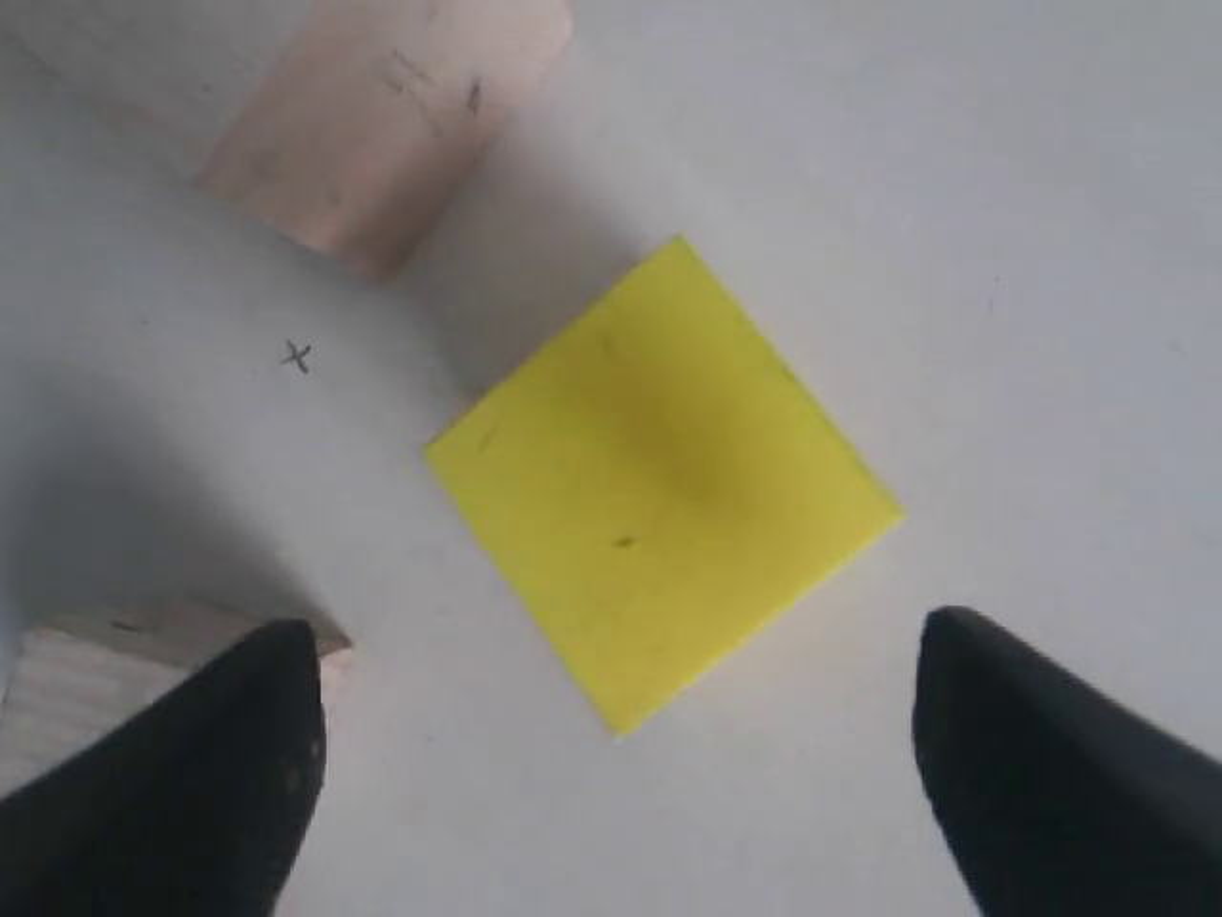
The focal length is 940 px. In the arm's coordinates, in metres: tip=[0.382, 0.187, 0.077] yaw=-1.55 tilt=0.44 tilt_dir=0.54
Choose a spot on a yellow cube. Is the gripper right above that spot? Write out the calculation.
Yellow cube: pixel (659, 488)
Where the gripper would land: (666, 630)
Gap right in the picture ~ -0.002 m
Gap up in the picture ~ 0.024 m
Picture right, in the arm's axes = (cos(yaw), sin(yaw)) = (cos(-1.55), sin(-1.55)) = (0.021, -1.000)
Picture up, in the arm's axes = (-sin(yaw), cos(yaw)) = (1.000, 0.021)
Move = gap right * picture right + gap up * picture up = -0.002 * (0.021, -1.000) + 0.024 * (1.000, 0.021) = (0.024, 0.003) m
Goal = tip + move = (0.382, 0.187) + (0.024, 0.003) = (0.406, 0.190) m
Length of the move = sqrt(0.024**2 + 0.003**2) = 0.024 m
Lined up (within 0.02 m)? 0.024 >= 0.02, so no
